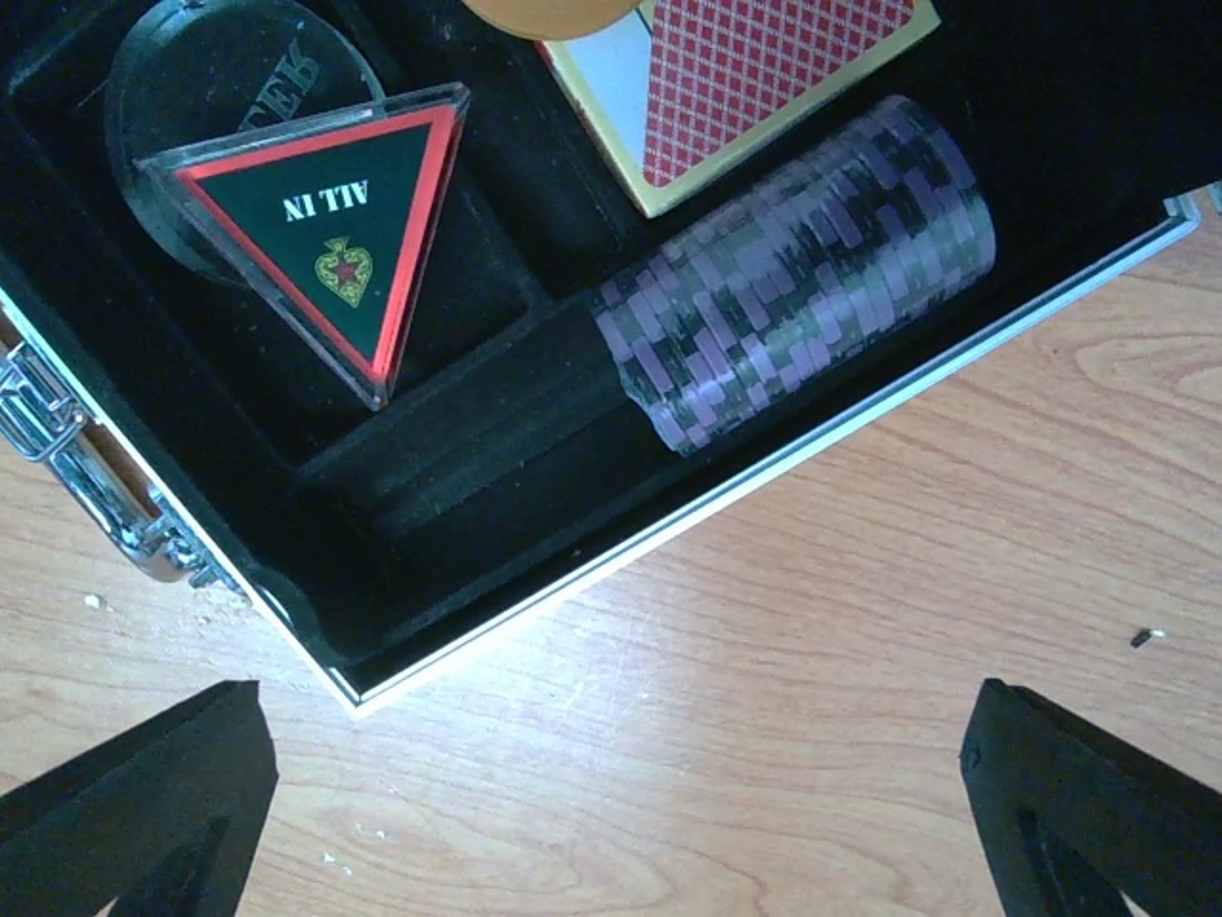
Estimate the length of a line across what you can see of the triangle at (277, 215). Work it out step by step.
Actual span ≈ 5.2 cm
Edges: (186, 191), (426, 254)
Span in pixels = √((426 − 186)² + (254 − 191)²) = 248 px
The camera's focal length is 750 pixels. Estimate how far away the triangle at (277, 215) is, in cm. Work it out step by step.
Depth = focal length × actual span / span in pixels = 750 × 5.2 / 248 = 15.7 cm
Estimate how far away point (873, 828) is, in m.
0.220
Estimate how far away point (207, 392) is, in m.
0.167
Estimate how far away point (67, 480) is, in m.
0.187
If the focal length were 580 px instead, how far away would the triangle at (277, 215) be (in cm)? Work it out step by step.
Depth = focal length × actual span / span in pixels = 580 × 5.2 / 248 = 12.2 cm
